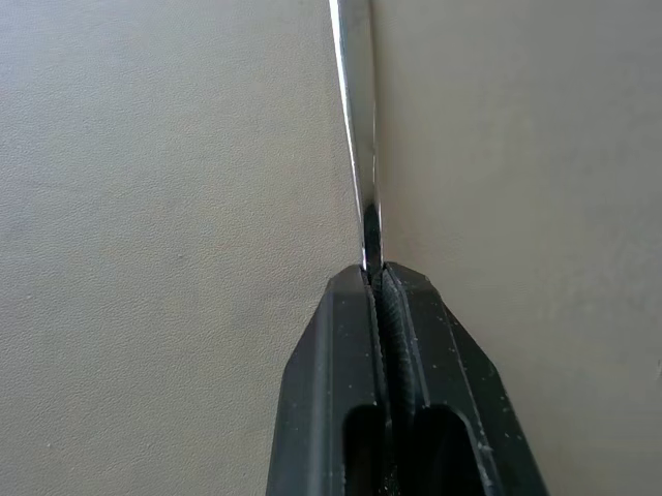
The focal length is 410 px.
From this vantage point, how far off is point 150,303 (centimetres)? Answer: approximately 9 cm
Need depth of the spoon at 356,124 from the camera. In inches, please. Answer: approximately 4 in
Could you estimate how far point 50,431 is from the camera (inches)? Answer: approximately 3 in
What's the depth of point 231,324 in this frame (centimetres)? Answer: approximately 9 cm
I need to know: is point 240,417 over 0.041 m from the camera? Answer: yes
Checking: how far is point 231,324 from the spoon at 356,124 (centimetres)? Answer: approximately 6 cm
